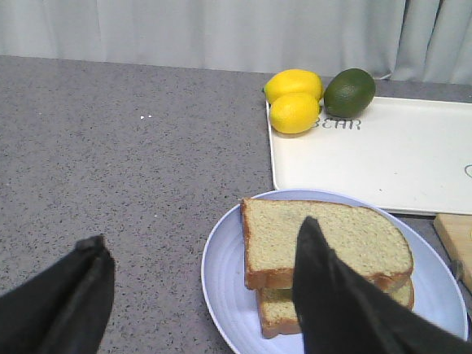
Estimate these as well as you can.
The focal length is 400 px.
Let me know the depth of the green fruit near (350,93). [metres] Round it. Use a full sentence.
The green fruit near (350,93) lies at roughly 0.57 meters from the camera.

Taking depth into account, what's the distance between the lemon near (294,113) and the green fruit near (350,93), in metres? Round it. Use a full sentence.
The lemon near (294,113) and the green fruit near (350,93) sit about 0.10 meters from each other.

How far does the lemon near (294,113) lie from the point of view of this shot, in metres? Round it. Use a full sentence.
The distance from the camera to the lemon near (294,113) is 0.54 meters.

